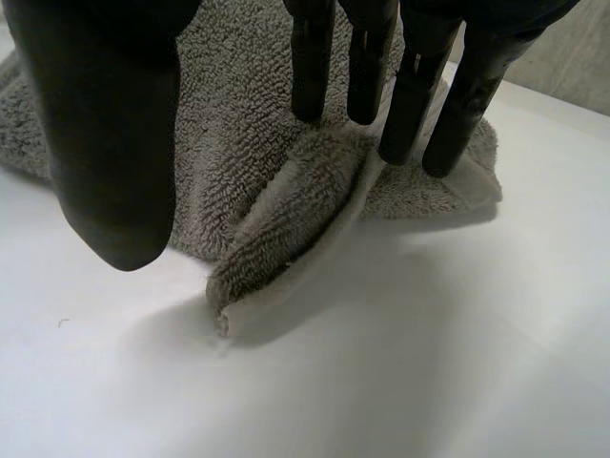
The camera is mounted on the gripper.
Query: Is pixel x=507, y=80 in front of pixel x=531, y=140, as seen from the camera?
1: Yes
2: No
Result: 2: No
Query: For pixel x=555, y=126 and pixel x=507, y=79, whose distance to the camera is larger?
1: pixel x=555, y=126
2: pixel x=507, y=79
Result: 2: pixel x=507, y=79
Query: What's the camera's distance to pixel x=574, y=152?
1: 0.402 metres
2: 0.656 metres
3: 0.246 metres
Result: 1: 0.402 metres
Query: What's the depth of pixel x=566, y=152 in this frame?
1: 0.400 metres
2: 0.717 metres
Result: 1: 0.400 metres
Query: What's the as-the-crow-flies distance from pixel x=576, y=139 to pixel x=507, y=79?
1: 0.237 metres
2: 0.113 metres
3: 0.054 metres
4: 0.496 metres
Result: 1: 0.237 metres
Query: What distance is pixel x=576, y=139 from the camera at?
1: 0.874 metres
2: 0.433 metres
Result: 2: 0.433 metres
